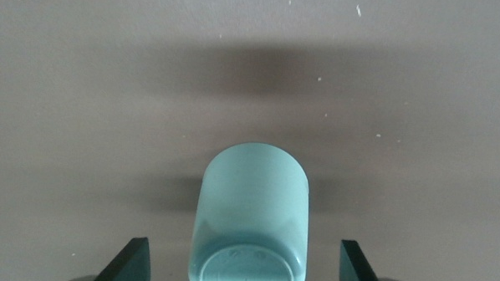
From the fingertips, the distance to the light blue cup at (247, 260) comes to 23 millimeters.
